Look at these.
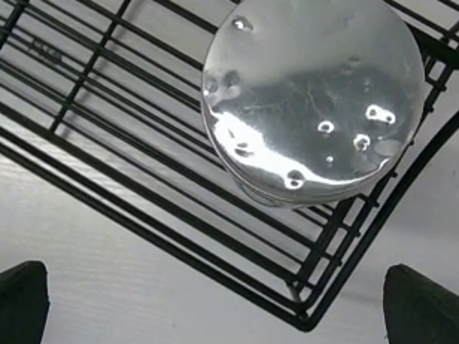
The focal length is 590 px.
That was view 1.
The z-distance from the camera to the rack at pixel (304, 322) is 10.5 inches.
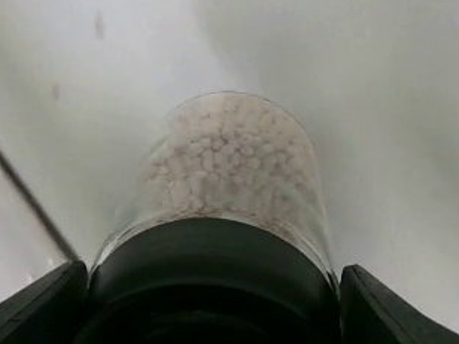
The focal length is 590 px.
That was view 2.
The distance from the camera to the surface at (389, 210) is 12.5 inches.
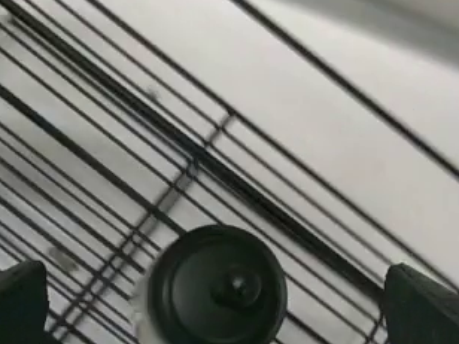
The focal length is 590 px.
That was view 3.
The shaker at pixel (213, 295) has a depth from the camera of 9.6 inches.
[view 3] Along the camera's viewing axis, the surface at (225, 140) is 21.3 inches out.
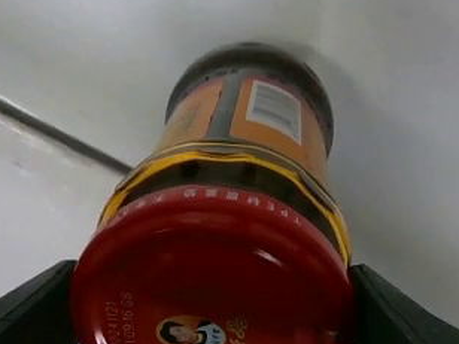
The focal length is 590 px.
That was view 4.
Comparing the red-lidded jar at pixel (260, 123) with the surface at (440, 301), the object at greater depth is the surface at (440, 301).
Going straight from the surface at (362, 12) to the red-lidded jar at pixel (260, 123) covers 4.8 inches.
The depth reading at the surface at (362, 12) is 10.3 inches.
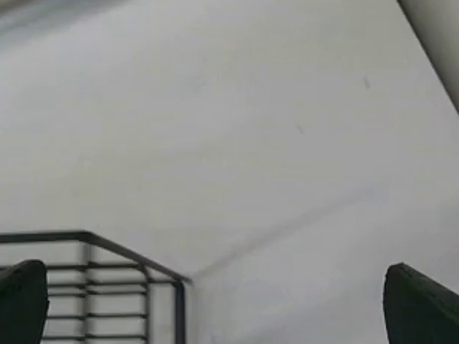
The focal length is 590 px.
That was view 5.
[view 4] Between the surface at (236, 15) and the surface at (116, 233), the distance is 6.6 inches.
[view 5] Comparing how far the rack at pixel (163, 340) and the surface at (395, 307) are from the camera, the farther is the rack at pixel (163, 340).
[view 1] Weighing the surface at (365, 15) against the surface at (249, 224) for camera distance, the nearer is the surface at (365, 15).
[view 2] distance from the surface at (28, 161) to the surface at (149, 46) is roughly 3.6 inches
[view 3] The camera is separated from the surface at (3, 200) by 19.0 inches.
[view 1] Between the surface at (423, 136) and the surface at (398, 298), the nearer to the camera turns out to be the surface at (398, 298).
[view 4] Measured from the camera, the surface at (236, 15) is 10.4 inches away.
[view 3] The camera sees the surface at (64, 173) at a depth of 19.6 inches.
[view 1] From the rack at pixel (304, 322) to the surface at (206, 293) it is 7.0 inches.
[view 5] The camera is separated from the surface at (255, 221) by 19.6 inches.
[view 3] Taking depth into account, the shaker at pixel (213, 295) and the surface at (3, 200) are 11.8 inches apart.
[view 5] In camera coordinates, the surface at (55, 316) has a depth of 19.4 inches.
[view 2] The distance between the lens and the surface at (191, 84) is 11.8 inches.
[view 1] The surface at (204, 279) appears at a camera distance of 17.1 inches.
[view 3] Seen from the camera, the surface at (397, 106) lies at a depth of 23.3 inches.
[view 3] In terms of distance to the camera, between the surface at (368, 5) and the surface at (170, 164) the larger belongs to the surface at (368, 5).
